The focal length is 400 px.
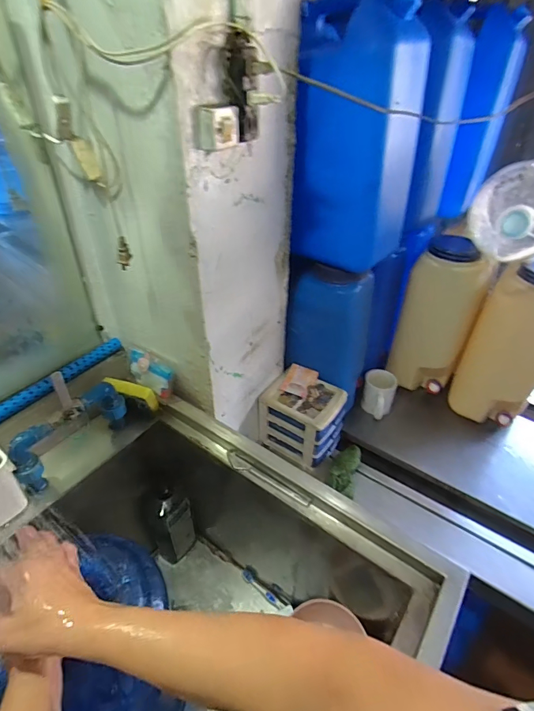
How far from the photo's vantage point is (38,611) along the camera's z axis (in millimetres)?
331

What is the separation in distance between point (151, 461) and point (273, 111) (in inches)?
27.84

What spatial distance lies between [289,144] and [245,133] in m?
0.149

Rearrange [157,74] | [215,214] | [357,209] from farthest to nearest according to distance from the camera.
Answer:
[357,209] → [215,214] → [157,74]

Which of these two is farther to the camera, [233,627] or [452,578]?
[452,578]

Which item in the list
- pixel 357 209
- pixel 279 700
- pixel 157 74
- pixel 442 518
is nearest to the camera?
pixel 279 700

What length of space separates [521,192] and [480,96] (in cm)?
28.3

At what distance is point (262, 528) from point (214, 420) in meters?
0.436

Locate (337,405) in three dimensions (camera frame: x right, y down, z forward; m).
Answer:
(0.162, 0.114, 0.914)

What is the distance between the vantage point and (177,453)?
906 mm

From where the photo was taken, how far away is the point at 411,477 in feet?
3.376

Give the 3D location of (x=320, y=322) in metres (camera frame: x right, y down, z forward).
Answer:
(0.124, -0.075, 0.923)

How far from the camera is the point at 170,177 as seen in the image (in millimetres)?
521

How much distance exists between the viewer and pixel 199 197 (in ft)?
1.756

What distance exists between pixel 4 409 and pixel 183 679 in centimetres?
55.2

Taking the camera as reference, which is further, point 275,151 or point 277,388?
point 277,388

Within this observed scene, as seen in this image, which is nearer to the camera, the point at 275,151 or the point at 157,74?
the point at 157,74

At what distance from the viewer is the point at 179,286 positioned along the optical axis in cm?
63.3

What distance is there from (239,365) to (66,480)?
0.370 m

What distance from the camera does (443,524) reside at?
845 mm

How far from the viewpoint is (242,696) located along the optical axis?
30.3 cm

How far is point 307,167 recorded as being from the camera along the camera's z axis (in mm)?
717

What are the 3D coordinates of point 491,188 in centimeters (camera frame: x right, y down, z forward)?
(47.6, -35.6, 84.7)
